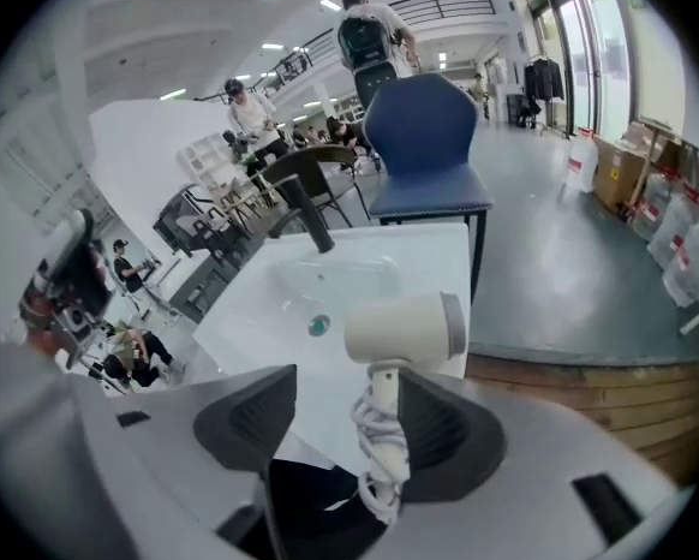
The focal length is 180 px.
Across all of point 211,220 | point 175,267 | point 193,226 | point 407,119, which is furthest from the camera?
point 211,220

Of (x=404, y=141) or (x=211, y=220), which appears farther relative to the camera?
(x=211, y=220)

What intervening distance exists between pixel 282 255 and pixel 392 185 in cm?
51.6

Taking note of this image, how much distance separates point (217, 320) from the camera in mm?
431

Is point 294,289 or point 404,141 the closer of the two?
point 294,289

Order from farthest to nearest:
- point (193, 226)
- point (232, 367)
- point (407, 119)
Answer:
point (193, 226)
point (407, 119)
point (232, 367)

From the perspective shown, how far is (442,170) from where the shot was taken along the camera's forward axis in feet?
2.096

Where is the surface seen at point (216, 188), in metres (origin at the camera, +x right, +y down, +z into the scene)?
(-2.544, -1.776, 2.788)

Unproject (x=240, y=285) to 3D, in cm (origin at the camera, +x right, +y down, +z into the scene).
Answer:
(-33.1, 1.7, 50.2)

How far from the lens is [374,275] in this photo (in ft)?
1.138

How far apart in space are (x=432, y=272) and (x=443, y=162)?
2.127 feet

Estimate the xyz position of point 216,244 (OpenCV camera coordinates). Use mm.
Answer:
(-1538, -413, 1798)

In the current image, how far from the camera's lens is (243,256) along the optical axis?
5.660 ft

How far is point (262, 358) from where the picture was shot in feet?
1.077

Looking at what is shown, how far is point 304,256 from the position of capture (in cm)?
45.6

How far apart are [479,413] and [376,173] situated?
8.328 feet

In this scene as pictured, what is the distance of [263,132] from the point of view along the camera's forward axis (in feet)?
5.121

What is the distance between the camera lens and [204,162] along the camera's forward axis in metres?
2.503

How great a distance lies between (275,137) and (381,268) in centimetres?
224.4

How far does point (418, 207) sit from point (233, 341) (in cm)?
63.5

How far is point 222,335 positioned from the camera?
38.7cm

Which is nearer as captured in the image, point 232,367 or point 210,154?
point 232,367

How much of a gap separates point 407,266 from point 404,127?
66.6 centimetres
